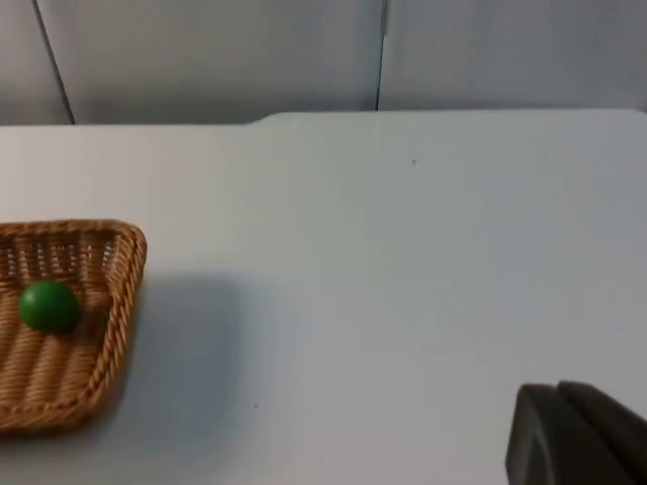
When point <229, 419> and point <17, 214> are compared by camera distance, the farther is point <17, 214>.
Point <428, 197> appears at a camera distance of 65.2 cm.
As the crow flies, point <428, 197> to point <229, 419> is 32.3 cm.
